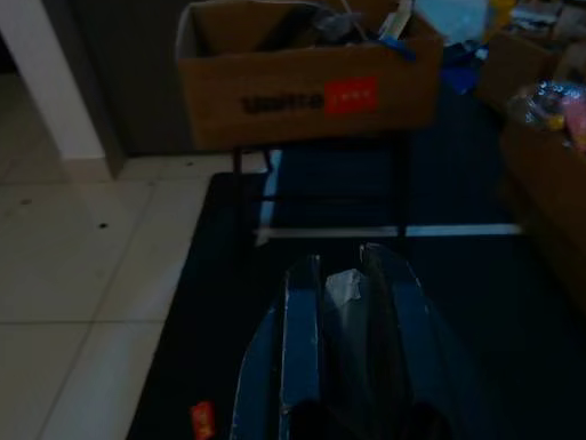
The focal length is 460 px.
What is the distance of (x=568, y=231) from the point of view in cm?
93.3

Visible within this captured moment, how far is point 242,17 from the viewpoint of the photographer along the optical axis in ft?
3.204

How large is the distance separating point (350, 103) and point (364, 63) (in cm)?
7.8

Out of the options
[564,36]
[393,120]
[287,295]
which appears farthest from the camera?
[564,36]

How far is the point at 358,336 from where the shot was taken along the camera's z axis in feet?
0.288

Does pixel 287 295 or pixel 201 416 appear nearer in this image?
pixel 287 295

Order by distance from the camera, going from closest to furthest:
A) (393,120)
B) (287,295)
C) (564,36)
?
(287,295)
(393,120)
(564,36)

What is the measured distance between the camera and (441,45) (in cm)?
76.9

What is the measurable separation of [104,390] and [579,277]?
998mm

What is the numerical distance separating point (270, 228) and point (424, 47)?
671 mm

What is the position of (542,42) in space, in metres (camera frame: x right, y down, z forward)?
(0.746, -0.531, 1.350)

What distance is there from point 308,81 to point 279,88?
52mm

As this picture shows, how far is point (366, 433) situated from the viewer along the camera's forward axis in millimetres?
90

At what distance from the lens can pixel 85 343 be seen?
1.062m

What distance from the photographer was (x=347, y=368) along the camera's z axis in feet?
0.283

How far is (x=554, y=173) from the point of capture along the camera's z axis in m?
0.950

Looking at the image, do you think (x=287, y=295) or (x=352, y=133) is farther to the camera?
(x=352, y=133)

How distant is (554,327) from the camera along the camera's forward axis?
0.953 meters

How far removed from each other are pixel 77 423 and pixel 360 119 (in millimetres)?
792

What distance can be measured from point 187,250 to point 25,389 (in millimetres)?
462

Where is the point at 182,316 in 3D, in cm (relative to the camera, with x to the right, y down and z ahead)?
(-25.3, 21.8, 108.5)

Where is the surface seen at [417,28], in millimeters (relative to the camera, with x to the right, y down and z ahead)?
(238, -367, 868)
